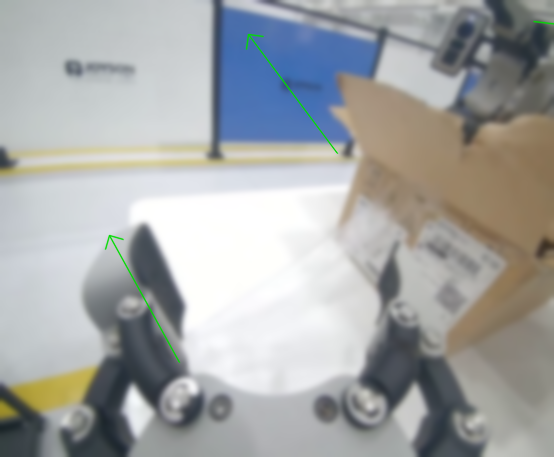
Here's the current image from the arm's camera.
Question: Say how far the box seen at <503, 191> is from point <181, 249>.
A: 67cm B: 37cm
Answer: B: 37cm

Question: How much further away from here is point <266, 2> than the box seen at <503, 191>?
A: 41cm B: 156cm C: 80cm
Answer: B: 156cm

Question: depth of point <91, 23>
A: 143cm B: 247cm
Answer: A: 143cm

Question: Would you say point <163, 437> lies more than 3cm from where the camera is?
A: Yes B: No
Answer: A: Yes

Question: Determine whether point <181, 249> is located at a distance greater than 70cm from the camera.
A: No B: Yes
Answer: A: No

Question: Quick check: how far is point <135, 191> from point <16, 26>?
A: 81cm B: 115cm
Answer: B: 115cm

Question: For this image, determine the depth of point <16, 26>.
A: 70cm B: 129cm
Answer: B: 129cm

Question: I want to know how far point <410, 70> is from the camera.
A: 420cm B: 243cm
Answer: B: 243cm

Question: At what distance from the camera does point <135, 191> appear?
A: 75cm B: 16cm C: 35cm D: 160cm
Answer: D: 160cm

